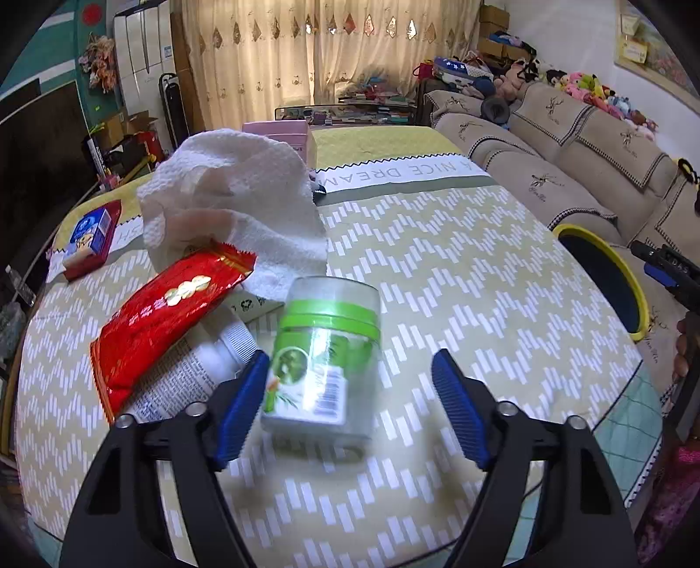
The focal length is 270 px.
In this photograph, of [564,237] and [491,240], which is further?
[564,237]

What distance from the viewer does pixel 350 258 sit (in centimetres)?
19.7

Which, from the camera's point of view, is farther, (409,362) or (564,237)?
(564,237)

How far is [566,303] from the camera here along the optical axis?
0.566 ft

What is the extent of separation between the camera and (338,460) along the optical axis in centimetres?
11.1

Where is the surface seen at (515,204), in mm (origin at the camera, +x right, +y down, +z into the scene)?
(198, -99, 261)

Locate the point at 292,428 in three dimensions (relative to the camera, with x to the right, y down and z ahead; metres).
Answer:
(-0.021, 0.054, 0.092)

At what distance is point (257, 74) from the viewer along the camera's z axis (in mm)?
1814

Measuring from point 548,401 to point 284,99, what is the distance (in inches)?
111.78

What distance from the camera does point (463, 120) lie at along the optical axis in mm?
1389

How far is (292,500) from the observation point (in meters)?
0.096

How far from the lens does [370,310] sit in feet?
0.385

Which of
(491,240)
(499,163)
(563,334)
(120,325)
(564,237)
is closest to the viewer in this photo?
(120,325)

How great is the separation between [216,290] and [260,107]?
2741 mm

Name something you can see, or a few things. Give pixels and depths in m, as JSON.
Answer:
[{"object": "red wrapper", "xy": [171, 315], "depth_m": 0.090}, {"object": "table", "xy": [481, 271], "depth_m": 0.190}, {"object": "green-lidded jar", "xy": [326, 354], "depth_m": 0.101}]

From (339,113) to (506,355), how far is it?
244.5 cm

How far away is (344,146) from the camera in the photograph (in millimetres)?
305

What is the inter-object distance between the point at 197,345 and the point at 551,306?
0.779 feet
